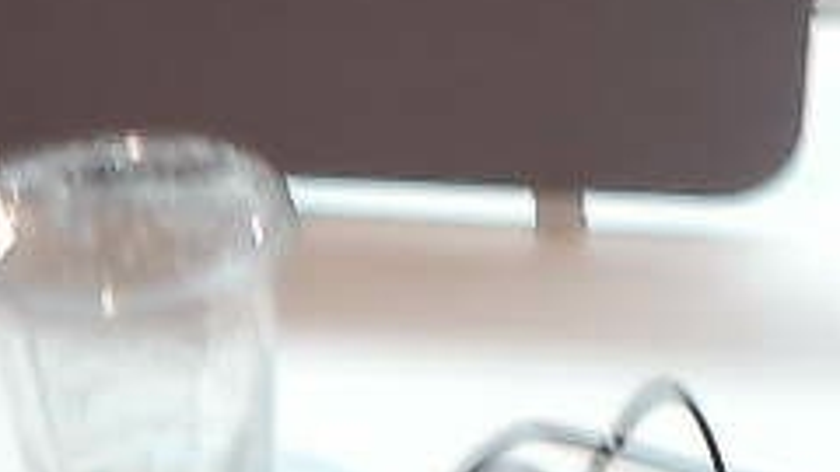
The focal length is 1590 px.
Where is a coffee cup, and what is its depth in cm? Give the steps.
Pixel: (138, 400)
Edges: (12, 414), (274, 414)
Size in the image = 274 − 12 = 262 px
Physical size ≈ 7.3 cm
Depth = focal length × physical size / size in the image = 1590 × 7.3 / 262 = 44.3 cm
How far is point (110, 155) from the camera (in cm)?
47.0
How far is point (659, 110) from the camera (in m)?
0.681
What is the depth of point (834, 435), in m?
0.577
